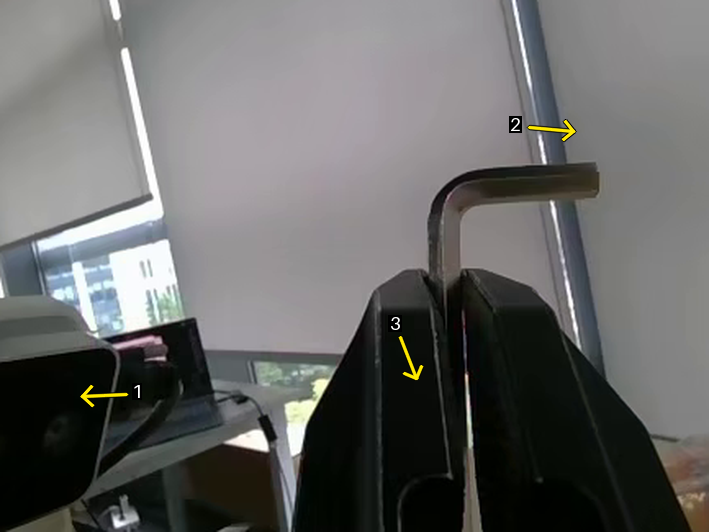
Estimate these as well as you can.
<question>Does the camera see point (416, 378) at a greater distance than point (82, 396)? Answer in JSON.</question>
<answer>{"answer": false}</answer>
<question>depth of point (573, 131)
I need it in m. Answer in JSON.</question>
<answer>{"answer_m": 0.902}</answer>
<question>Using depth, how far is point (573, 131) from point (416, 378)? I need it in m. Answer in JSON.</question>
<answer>{"answer_m": 0.909}</answer>
